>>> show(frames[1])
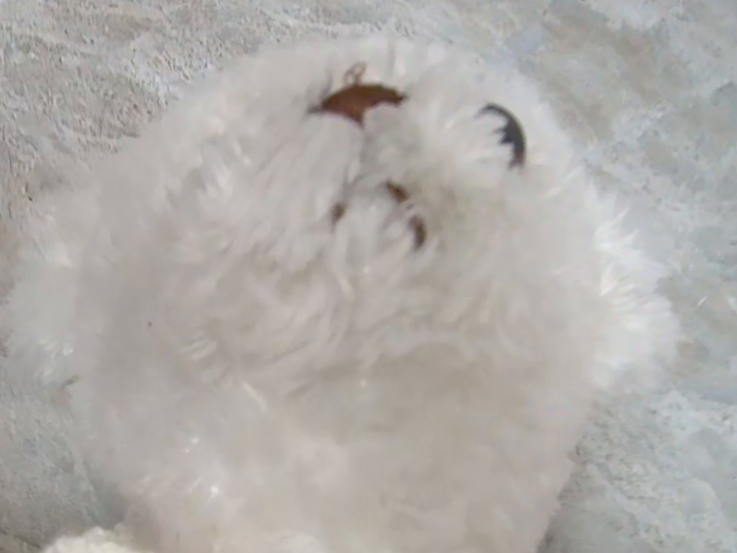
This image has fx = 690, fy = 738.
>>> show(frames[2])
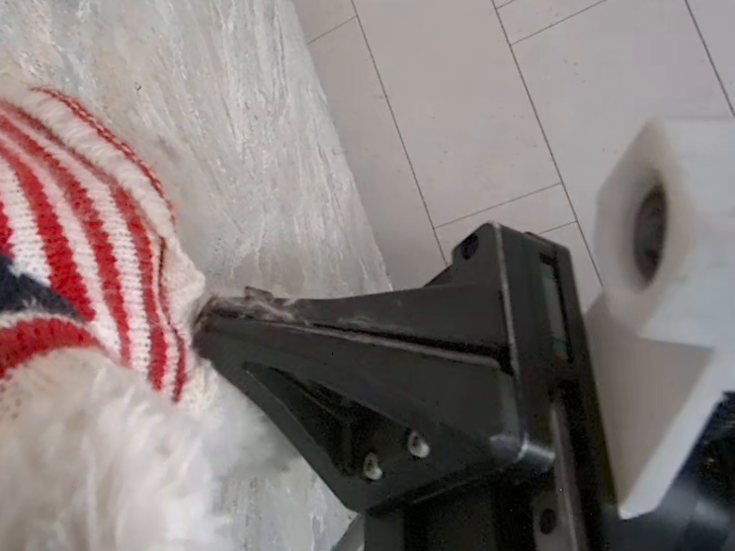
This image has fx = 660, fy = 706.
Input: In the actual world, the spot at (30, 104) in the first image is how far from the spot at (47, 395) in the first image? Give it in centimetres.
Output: 10.1
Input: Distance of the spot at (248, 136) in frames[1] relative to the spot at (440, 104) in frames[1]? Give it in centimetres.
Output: 3.6
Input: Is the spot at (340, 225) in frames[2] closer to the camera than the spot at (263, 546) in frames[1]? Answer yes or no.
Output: No
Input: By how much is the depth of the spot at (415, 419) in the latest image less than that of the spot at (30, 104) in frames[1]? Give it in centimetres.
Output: 4.5
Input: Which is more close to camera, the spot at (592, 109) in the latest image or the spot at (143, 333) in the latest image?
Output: spot at (143, 333) in the latest image
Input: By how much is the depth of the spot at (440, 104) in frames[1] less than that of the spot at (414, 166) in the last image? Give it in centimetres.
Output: 64.9
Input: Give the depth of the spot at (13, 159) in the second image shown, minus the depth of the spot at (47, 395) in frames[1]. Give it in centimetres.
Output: -5.4
